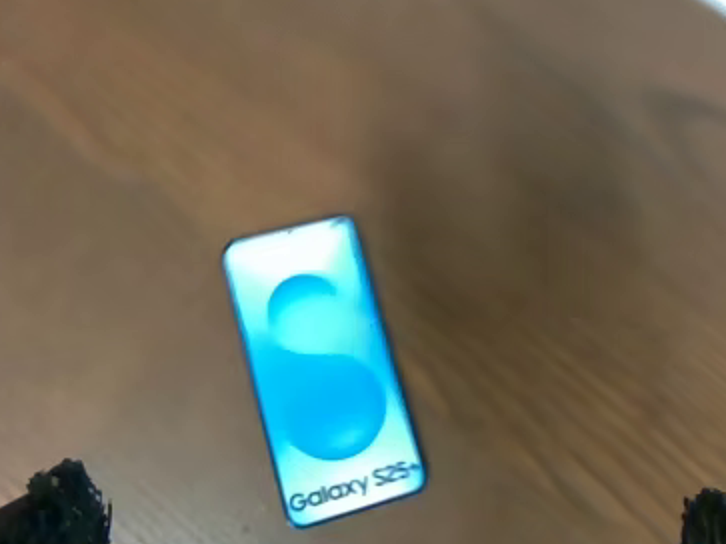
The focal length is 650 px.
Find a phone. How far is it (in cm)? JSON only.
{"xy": [317, 347], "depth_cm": 34.9}
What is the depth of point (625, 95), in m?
0.421
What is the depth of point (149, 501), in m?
0.323
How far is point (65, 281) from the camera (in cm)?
34.6
